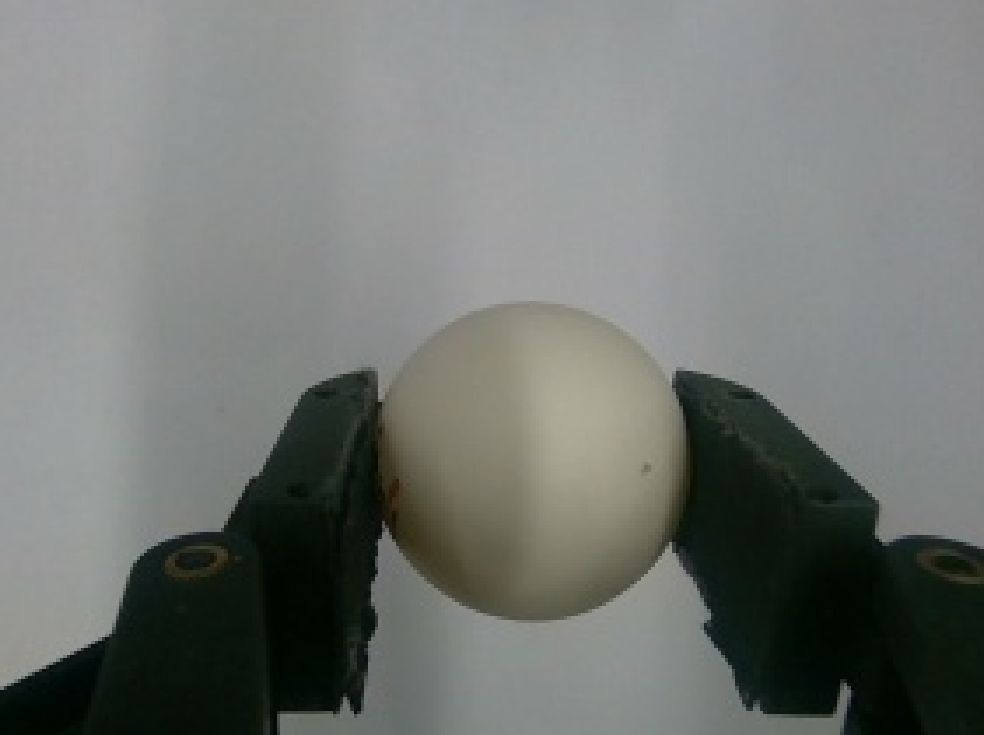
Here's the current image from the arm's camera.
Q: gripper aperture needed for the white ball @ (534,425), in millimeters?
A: 33 mm
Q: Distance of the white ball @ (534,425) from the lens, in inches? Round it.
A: 3 in
